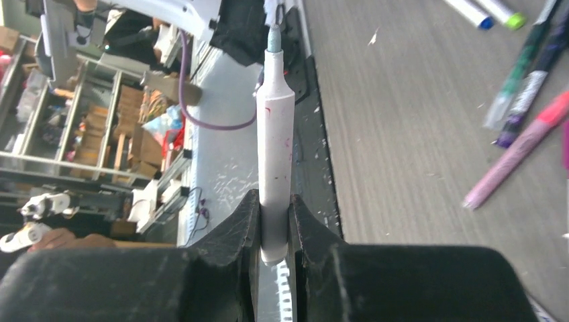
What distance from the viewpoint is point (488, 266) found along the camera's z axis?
0.108 feet

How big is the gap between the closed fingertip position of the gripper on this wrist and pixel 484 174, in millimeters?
187

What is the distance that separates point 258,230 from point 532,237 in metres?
0.206

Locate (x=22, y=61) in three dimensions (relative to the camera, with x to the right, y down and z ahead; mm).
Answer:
(-3059, -1221, 3397)

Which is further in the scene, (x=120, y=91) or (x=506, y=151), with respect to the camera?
(x=120, y=91)

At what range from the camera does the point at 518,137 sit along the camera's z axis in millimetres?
218

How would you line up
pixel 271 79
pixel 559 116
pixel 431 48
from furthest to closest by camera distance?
pixel 431 48, pixel 559 116, pixel 271 79

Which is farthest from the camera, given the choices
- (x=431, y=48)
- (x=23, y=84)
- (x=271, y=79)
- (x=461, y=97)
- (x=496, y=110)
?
(x=23, y=84)

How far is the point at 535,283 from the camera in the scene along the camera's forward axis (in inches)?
7.69

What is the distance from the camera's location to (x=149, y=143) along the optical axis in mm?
3354

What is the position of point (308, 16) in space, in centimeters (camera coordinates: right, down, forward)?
(4.7, -25.1, 48.9)

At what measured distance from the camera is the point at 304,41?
480mm

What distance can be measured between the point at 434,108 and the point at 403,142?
4.3cm

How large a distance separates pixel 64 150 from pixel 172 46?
282.6cm

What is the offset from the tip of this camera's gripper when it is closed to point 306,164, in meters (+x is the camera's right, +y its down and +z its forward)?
(0.039, -0.019, 0.266)

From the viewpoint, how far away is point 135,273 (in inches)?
1.27

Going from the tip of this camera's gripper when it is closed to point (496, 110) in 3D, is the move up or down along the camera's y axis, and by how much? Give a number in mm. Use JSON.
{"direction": "up", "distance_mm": 61}

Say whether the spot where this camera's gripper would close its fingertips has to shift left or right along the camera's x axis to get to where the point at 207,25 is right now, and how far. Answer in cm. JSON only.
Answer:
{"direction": "left", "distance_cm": 9.9}

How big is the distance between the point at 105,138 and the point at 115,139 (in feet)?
0.361

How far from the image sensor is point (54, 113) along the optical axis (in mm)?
3423

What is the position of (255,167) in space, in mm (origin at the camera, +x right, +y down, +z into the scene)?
(-45, 5, 527)

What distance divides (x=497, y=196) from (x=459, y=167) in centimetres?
3.7

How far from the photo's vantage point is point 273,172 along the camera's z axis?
4.31 inches

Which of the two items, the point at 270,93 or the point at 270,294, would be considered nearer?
the point at 270,93

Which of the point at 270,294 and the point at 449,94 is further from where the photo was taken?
the point at 270,294

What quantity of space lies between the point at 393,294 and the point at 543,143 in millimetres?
250

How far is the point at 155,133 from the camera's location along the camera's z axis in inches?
127.26
